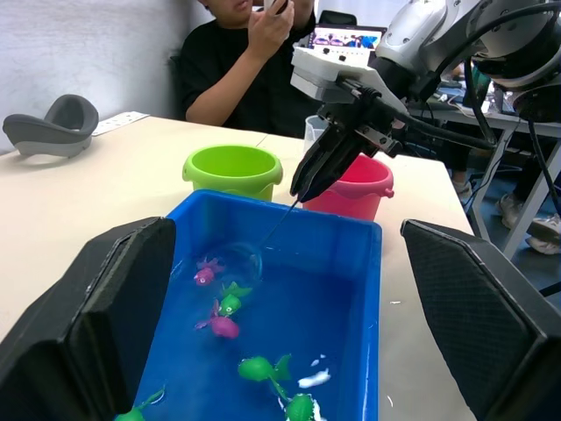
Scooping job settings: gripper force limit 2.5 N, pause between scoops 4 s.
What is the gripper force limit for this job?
The gripper force limit is 2.5 N.

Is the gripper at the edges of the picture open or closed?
It's open.

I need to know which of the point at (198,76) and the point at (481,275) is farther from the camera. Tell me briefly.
The farther one is the point at (198,76).

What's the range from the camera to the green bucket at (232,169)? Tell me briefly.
Looks like 474 millimetres.

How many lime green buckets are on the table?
Just one.

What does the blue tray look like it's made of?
Plastic, by the look of it.

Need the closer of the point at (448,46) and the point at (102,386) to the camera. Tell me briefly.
It's the point at (102,386).

